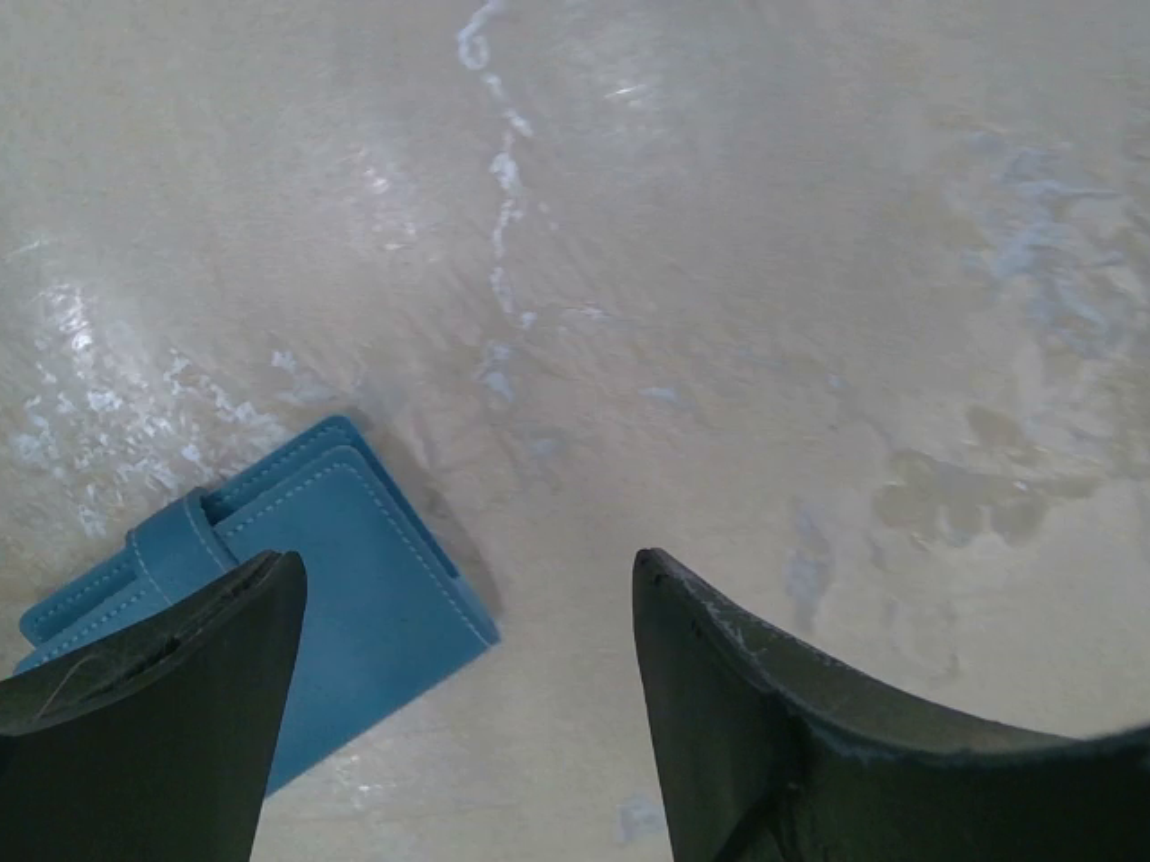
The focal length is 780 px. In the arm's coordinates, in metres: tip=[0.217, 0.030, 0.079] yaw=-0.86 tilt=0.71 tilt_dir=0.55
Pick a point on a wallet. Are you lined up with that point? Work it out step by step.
Wallet: pixel (396, 618)
Where the gripper would land if it went straight down: (443, 494)
Gap right in the picture: about -0.013 m
Gap up in the picture: about -0.031 m
Picture right, in the arm's axes = (cos(yaw), sin(yaw)) = (cos(-0.86), sin(-0.86)) = (0.652, -0.758)
Picture up, in the arm's axes = (-sin(yaw), cos(yaw)) = (0.758, 0.652)
Move = gap right * picture right + gap up * picture up = -0.013 * (0.652, -0.758) + (-0.031) * (0.758, 0.652) = (-0.032, -0.010) m
New position = tip + move = (0.217, 0.030) + (-0.032, -0.010) = (0.185, 0.020) m
Distance to move = sqrt((-0.032)^2 + (-0.010)^2) = 0.034 m
Lined up (within 0.02 m)? 0.034 >= 0.02, so no
